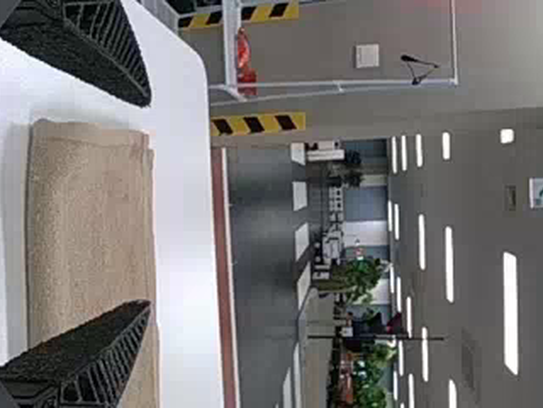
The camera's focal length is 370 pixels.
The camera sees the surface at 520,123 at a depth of 224.4 cm.
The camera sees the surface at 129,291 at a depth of 39.4 cm.
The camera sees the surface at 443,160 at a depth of 625.8 cm.
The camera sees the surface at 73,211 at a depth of 32.0 cm.
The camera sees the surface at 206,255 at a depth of 60.0 cm.
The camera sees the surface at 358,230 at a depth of 1014.3 cm.
